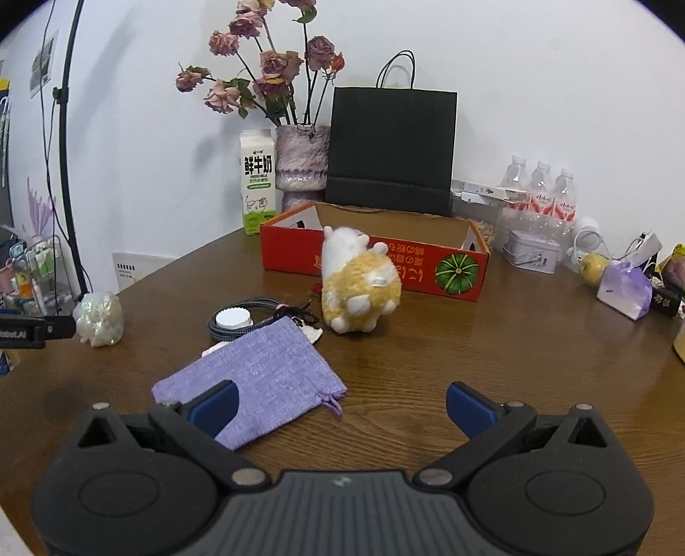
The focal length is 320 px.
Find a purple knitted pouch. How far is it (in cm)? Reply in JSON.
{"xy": [253, 376], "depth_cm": 23.3}
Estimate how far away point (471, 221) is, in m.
0.554
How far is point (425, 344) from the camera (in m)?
0.319
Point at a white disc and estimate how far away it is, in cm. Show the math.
Pixel: (233, 320)
Edges: (215, 322), (250, 314)
Size in pixels = √((250 - 215)² + (322 - 314)²) = 36 px
Physical size ≈ 3.8 cm
Depth = focal length × physical size / size in pixels = 320 × 3.8 / 36 = 33.8 cm
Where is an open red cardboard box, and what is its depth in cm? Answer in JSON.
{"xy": [428, 265], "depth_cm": 40.7}
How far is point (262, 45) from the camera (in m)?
0.594
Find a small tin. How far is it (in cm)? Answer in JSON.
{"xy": [532, 250], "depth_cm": 54.2}
